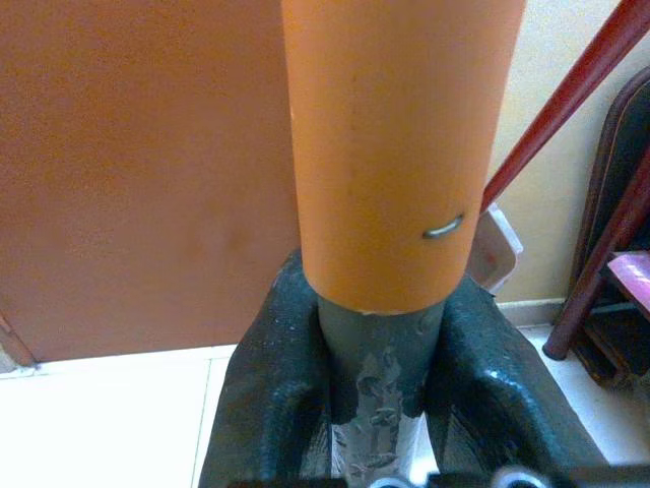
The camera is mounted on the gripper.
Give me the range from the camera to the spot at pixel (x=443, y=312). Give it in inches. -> Roughly 2.7 inches.
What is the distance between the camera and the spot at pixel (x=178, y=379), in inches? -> Roughly 36.7 inches.
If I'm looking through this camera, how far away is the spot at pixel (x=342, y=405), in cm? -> Roughly 7.3 centimeters.
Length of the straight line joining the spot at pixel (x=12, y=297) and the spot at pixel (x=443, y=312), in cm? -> Roughly 98.4 centimeters.
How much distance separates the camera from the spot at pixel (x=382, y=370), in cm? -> Roughly 6.6 centimeters.
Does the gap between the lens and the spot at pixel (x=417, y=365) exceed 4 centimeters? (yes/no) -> Yes.
